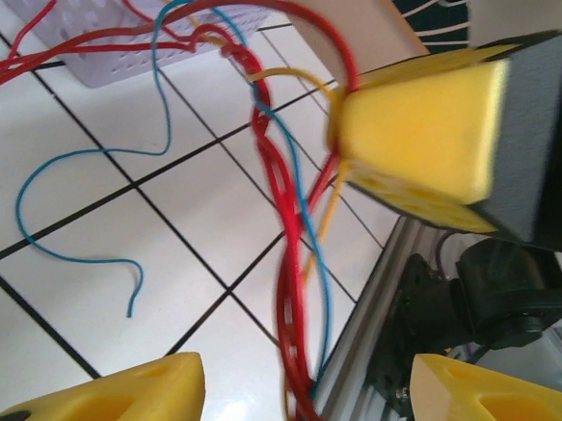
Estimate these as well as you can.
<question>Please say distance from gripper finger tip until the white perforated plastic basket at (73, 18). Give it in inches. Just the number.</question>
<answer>10.6</answer>
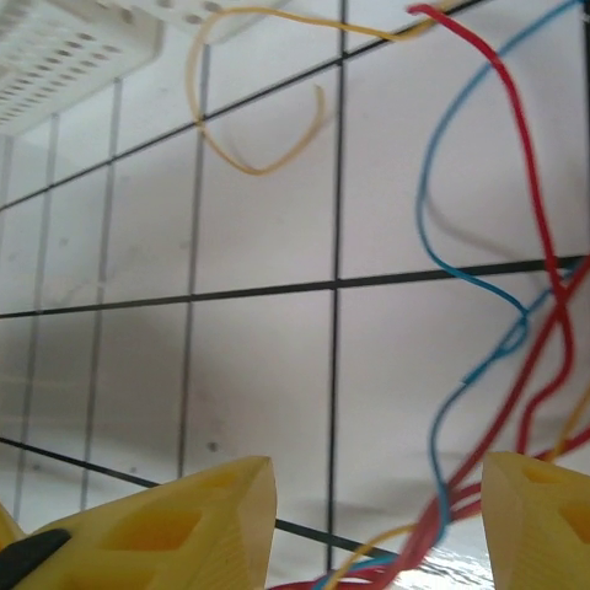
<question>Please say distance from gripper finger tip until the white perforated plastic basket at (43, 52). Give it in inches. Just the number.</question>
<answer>13.3</answer>
